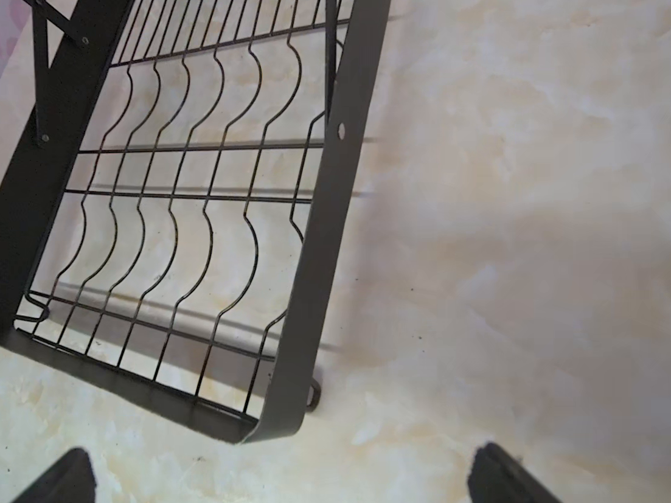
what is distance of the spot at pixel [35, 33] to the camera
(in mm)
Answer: I'd estimate 300 millimetres.
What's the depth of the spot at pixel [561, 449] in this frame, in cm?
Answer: Roughly 20.0 centimetres.
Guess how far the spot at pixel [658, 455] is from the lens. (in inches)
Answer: Approximately 7.5 inches.
